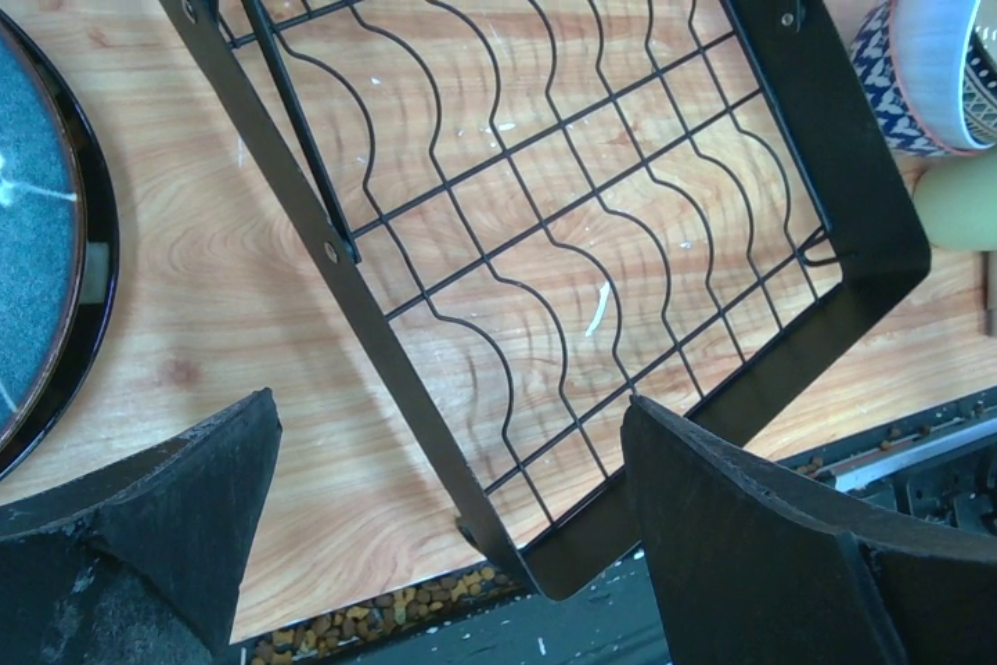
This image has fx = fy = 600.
Of the two candidates, the dish rack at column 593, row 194 and the patterned bowl at column 996, row 107, the one nearest the TCP is the dish rack.
